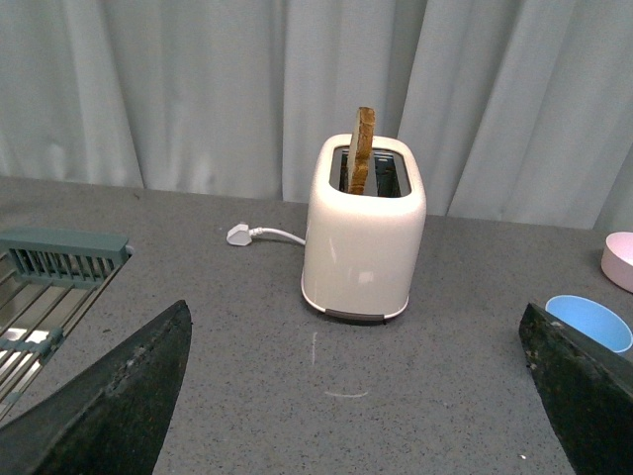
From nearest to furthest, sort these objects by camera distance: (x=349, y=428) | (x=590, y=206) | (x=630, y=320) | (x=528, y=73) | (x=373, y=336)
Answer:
(x=349, y=428) → (x=373, y=336) → (x=630, y=320) → (x=528, y=73) → (x=590, y=206)

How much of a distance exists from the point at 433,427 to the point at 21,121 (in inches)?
32.82

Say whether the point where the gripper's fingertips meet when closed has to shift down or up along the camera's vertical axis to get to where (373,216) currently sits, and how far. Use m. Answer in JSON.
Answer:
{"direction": "up", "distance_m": 0.049}

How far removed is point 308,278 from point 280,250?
0.469 feet

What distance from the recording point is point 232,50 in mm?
613

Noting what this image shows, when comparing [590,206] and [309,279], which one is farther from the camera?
[590,206]

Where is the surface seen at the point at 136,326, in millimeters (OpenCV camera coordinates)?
(-215, 99, 472)

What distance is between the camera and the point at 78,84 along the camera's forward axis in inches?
25.91

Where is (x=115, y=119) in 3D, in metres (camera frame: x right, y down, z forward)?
(-0.351, -0.217, 0.685)

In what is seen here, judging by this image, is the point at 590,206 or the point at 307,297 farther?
the point at 590,206

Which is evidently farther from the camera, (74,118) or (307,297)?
(74,118)

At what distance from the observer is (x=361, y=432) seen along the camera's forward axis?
375mm

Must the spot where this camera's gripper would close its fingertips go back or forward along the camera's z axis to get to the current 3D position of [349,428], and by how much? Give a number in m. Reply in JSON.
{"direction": "forward", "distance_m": 0.276}

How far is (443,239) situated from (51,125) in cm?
73.1

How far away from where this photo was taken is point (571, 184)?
2.224 ft

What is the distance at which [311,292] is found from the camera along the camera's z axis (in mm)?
483

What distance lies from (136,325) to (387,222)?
31.9 centimetres

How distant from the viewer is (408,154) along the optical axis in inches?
20.59

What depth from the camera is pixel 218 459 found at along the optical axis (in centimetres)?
34.7

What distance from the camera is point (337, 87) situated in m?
0.627

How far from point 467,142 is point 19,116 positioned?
793 mm

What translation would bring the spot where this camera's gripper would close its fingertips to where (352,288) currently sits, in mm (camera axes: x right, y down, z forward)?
(33, 31, 353)

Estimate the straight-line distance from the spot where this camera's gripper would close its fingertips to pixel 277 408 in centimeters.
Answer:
32.7

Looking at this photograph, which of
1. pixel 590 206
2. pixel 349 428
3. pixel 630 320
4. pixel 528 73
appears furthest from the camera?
pixel 590 206

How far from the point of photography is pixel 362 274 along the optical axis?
443 millimetres

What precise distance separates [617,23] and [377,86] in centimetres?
33.5

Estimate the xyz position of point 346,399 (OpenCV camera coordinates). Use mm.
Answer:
(31, 160, 403)
